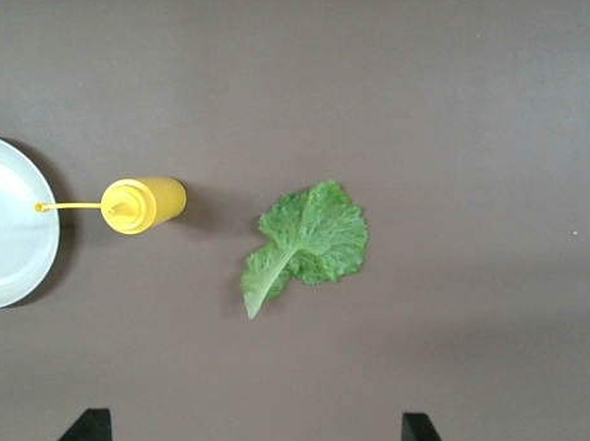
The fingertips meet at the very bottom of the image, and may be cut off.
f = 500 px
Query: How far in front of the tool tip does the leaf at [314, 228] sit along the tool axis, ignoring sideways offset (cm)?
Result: Roughly 39.3 cm.
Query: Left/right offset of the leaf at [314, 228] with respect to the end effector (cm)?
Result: Right by 3.7 cm.
